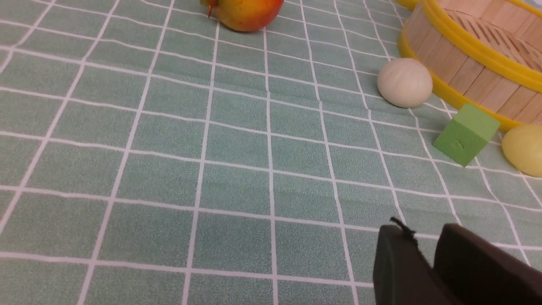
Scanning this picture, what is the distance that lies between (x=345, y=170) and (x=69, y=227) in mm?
186

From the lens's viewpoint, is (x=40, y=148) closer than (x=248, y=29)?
Yes

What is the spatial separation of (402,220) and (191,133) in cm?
16.2

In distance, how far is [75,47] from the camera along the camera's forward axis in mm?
298

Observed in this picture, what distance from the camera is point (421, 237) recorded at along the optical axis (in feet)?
0.87

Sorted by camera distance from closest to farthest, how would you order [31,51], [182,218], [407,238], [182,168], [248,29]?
[407,238] < [182,218] < [182,168] < [31,51] < [248,29]

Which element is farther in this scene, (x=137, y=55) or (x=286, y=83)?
(x=286, y=83)

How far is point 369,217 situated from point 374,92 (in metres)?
0.15

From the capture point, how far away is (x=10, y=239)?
0.621ft

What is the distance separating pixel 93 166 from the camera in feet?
0.76

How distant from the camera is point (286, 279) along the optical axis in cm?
21.5

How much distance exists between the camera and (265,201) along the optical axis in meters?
0.25

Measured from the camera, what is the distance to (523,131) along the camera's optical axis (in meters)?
0.35

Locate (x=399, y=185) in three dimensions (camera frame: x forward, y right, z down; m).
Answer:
(0.294, 0.097, 0.022)

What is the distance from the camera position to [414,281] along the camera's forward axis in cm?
8.7

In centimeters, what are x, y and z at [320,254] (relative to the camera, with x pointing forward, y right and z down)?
(23.3, 2.9, 5.9)

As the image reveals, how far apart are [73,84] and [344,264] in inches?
8.70

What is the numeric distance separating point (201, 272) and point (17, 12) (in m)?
0.26

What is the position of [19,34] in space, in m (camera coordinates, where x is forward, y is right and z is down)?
(0.290, -0.192, -0.093)

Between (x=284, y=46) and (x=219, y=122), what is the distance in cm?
14.0

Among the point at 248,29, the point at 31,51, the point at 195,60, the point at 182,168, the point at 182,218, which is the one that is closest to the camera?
the point at 182,218

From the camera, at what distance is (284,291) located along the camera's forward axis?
0.21 metres

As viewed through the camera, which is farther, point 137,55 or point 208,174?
point 137,55
